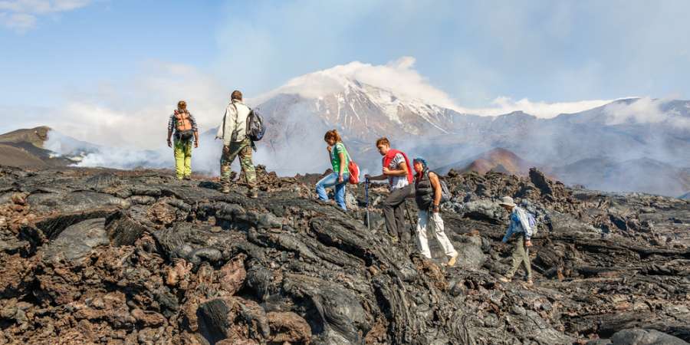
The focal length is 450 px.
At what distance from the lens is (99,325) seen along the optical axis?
6.20 m

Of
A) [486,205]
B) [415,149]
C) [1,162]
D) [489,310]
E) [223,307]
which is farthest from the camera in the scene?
[415,149]

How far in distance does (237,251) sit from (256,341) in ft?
5.10

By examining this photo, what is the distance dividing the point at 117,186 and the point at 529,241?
792 centimetres

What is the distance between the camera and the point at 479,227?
42.9ft

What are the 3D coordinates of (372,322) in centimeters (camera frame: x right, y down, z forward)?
(37, 200, 606)

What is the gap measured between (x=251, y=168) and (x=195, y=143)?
2.26m

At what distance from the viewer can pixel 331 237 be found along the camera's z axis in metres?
7.13

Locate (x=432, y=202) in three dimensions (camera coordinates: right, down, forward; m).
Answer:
(1.56, 0.54, 8.14)

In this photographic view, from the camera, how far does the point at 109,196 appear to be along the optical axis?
307 inches

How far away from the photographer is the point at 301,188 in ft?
39.0

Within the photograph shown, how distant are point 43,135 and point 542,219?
47.1m

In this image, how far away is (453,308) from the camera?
22.4ft

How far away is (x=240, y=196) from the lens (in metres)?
8.24

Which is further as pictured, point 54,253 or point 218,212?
point 218,212

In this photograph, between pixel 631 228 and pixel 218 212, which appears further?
pixel 631 228

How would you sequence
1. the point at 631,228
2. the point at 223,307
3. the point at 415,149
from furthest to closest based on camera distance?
the point at 415,149
the point at 631,228
the point at 223,307

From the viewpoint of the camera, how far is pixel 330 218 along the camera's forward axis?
755 cm

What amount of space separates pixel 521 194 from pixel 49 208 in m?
18.3

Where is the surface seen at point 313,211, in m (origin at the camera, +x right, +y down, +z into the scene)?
(-0.53, 0.67, 7.72)

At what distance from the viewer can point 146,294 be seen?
6.44 m

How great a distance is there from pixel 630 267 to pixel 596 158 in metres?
49.8

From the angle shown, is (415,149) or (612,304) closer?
(612,304)
